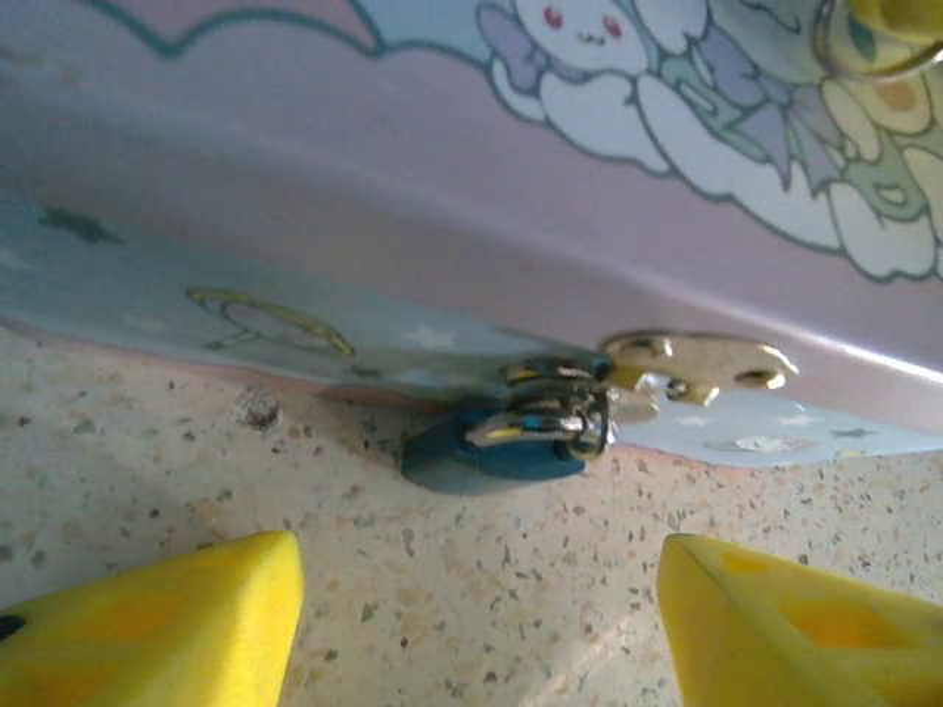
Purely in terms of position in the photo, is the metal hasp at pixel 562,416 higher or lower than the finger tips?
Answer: The metal hasp at pixel 562,416 is higher in the photo.
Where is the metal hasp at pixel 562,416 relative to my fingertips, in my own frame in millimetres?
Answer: The hand-frame displacement from the fingertips to the metal hasp at pixel 562,416 is 11 millimeters to the right, 31 millimeters up and 3 millimeters back.
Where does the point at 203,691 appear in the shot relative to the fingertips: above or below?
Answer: In the shot, the point at 203,691 is below the fingertips.
